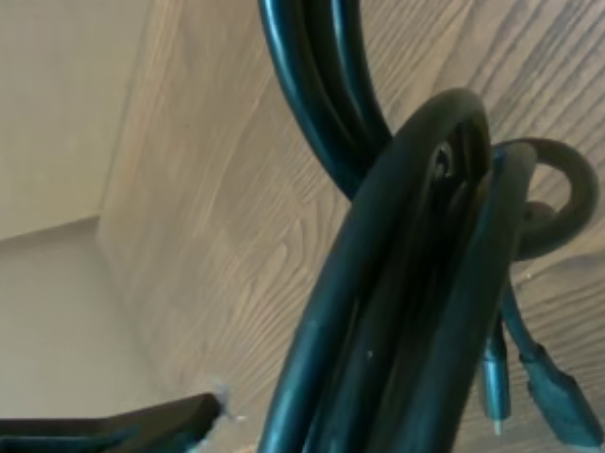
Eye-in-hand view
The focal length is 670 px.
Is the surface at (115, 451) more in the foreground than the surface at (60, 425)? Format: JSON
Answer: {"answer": true}
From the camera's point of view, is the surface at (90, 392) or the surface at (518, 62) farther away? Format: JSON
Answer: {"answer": "surface at (90, 392)"}
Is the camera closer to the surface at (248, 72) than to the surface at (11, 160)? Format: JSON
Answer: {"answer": true}
